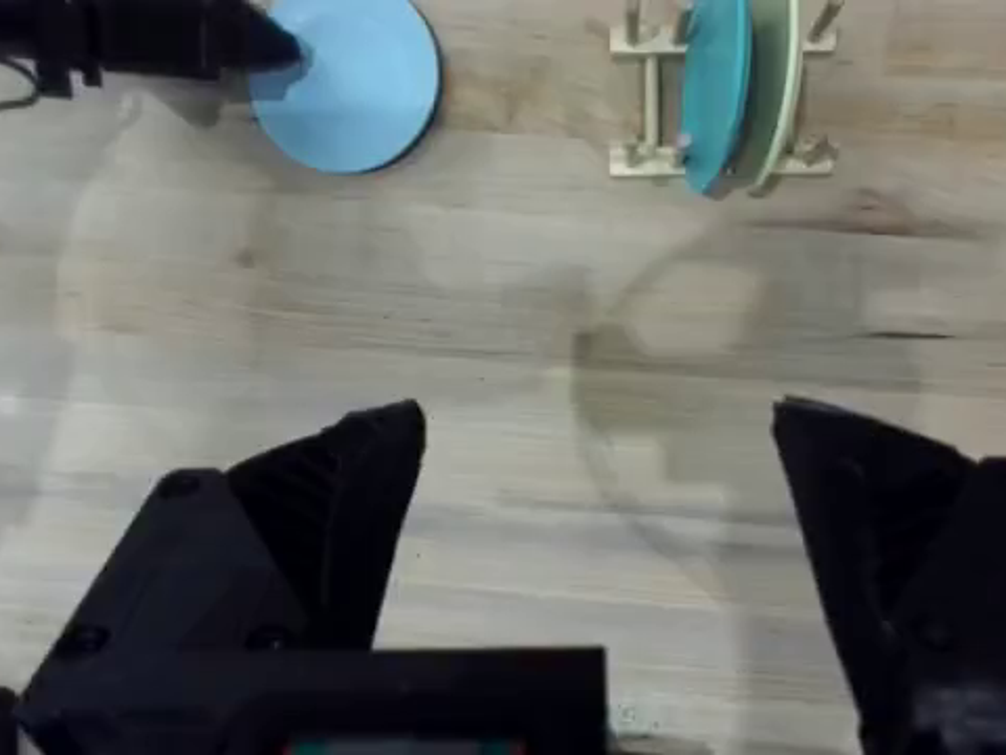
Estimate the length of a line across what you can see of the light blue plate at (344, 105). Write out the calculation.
Actual size ≈ 11.5 cm
Edge pixels: (250, 87), (439, 87)
Size in pixels = 439 - 250 = 189 px
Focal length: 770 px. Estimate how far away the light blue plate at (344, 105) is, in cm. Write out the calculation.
Depth = focal length · actual size / size in pixels = 770 · 11.5 / 189 = 46.9 cm
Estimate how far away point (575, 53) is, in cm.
45.0
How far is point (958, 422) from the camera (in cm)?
45.6
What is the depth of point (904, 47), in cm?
43.8
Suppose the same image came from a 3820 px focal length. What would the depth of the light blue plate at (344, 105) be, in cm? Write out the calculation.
Depth = focal length · actual size / size in pixels = 3820 · 11.5 / 189 = 232.4 cm
